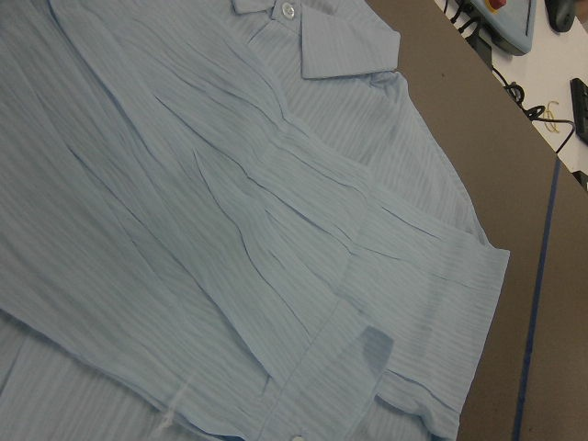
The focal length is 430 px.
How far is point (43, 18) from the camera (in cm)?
22.2
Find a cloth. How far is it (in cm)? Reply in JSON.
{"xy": [140, 201], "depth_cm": 22.9}
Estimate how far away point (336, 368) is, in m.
0.277
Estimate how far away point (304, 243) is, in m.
0.287
